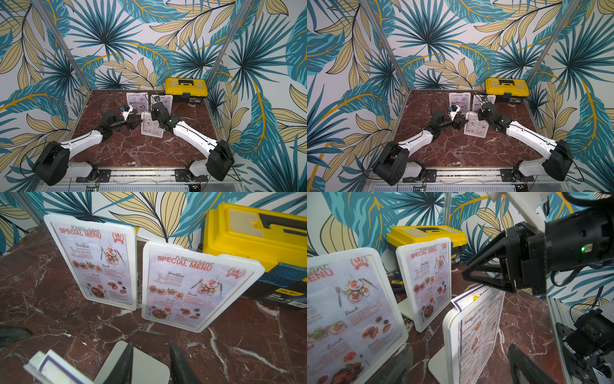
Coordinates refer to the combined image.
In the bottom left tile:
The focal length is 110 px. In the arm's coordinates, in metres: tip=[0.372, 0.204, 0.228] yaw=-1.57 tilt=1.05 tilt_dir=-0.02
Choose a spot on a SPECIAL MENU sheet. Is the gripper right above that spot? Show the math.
SPECIAL MENU sheet: at (97, 263)
Spot straight below the gripper: (148, 358)
Error right in the image ~ -0.117 m
Error up in the image ~ 0.157 m
Image right, in the arm's axes = (cos(yaw), sin(yaw)) = (cos(-1.57), sin(-1.57)) = (0.001, -1.000)
Image up, in the arm's axes = (-sin(yaw), cos(yaw)) = (1.000, 0.001)
Move = error right * image right + error up * image up = -0.117 * (0.001, -1.000) + 0.157 * (1.000, 0.001) = (0.157, 0.117) m
New position = tip + move = (0.372, 0.204) + (0.157, 0.117) = (0.529, 0.321) m
Length of the move = sqrt(0.157**2 + 0.117**2) = 0.196 m
Lined up (within 0.02 m)? 0.196 >= 0.02, so no
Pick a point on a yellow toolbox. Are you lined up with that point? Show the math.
Yellow toolbox: at (245, 236)
Spot straight below the gripper: (148, 358)
Error right in the image ~ 0.200 m
Error up in the image ~ 0.200 m
Image right, in the arm's axes = (cos(yaw), sin(yaw)) = (cos(-1.57), sin(-1.57)) = (0.001, -1.000)
Image up, in the arm's axes = (-sin(yaw), cos(yaw)) = (1.000, 0.001)
Move = error right * image right + error up * image up = 0.200 * (0.001, -1.000) + 0.200 * (1.000, 0.001) = (0.200, -0.200) m
New position = tip + move = (0.372, 0.204) + (0.200, -0.200) = (0.572, 0.004) m
Length of the move = sqrt(0.200**2 + (-0.200)**2) = 0.283 m
Lined up (within 0.02 m)? 0.283 >= 0.02, so no
